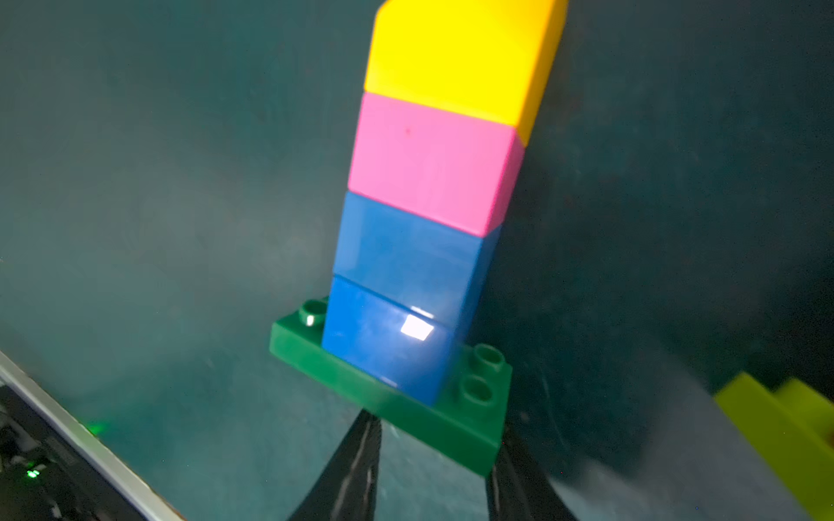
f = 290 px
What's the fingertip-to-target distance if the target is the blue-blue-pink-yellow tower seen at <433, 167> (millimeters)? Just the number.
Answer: 77
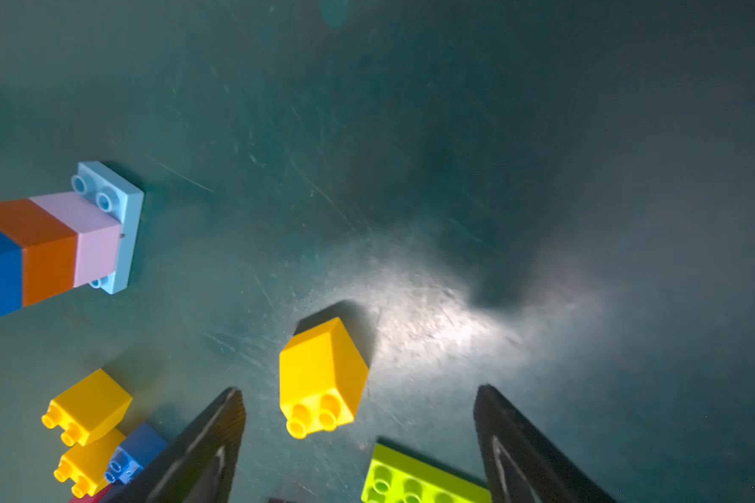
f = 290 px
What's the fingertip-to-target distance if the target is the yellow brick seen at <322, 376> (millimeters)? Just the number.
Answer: 27
